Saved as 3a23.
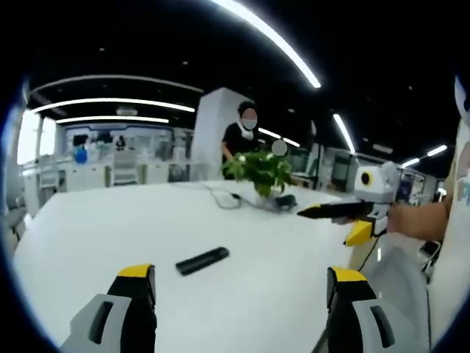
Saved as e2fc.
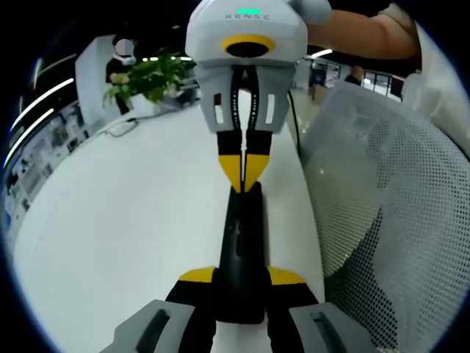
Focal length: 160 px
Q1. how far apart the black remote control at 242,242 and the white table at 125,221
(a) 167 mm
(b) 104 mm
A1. (a) 167 mm

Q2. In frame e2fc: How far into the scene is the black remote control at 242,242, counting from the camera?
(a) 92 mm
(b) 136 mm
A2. (b) 136 mm

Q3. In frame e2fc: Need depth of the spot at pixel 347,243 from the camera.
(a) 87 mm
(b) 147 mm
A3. (b) 147 mm

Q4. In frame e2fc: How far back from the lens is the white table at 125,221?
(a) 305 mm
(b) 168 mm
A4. (b) 168 mm

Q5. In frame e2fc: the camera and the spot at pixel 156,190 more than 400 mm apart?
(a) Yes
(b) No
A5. (b) No

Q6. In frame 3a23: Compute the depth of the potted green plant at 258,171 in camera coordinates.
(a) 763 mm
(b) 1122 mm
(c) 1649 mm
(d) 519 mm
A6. (a) 763 mm

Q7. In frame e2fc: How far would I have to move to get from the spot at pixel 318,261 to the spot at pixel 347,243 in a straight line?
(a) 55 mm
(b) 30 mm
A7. (a) 55 mm

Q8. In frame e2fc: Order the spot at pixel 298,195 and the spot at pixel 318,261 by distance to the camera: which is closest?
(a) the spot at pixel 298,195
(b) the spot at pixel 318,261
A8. (b) the spot at pixel 318,261

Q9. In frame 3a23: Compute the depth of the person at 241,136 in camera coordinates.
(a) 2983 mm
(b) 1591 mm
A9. (b) 1591 mm

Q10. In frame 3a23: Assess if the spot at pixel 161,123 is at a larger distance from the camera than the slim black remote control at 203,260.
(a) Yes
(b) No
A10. (a) Yes

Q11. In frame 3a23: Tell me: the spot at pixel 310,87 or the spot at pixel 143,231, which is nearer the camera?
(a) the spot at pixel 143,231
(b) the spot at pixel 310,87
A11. (a) the spot at pixel 143,231

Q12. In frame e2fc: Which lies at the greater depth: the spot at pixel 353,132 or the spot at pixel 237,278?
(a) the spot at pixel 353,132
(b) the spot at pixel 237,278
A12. (a) the spot at pixel 353,132

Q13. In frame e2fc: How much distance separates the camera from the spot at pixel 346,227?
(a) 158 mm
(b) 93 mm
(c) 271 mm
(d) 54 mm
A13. (a) 158 mm

